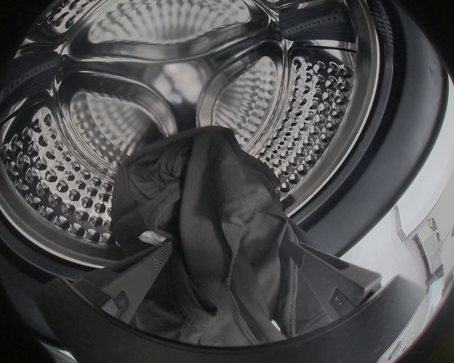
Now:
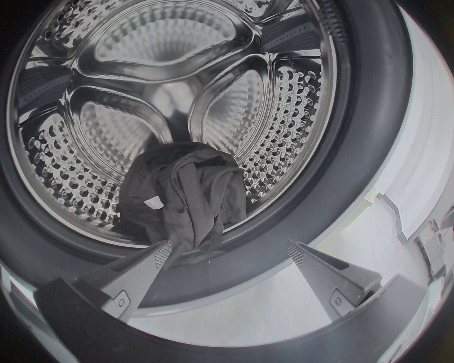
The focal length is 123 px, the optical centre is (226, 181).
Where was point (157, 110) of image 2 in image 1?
[160, 95]
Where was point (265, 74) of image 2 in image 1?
[280, 62]
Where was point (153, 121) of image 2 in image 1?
[155, 109]
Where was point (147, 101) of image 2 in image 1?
[148, 85]
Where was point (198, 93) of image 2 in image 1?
[208, 79]
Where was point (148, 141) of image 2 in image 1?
[148, 133]
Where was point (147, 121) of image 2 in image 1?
[148, 110]
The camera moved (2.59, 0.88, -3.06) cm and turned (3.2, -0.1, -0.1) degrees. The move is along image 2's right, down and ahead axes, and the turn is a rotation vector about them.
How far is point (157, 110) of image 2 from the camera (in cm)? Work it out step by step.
Same point in image 1: (160, 95)
Lens distortion: too large to triangulate
Depth: about 19.6 cm
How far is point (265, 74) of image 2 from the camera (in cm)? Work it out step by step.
Same point in image 1: (280, 62)
Lens distortion: too large to triangulate
Depth: about 24.8 cm
